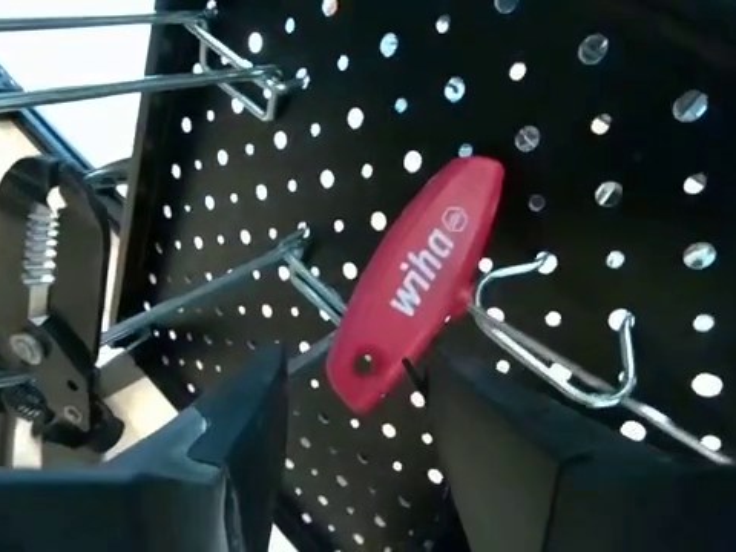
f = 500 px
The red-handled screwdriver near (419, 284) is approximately 2.7 cm in width.
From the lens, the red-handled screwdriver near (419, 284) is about 12.5 cm away.
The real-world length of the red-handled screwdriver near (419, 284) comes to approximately 7.6 cm.
